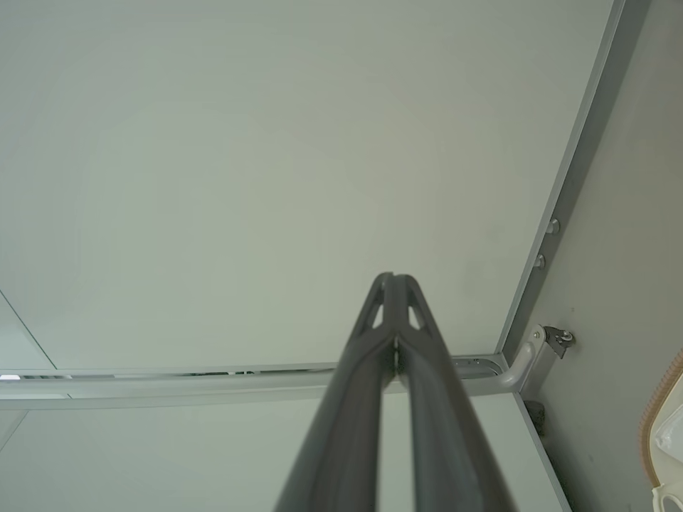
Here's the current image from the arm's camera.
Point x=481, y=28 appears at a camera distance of 501 mm.
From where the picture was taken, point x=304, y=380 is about 872 mm away.
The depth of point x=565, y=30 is 495 mm.
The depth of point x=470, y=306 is 827 mm.
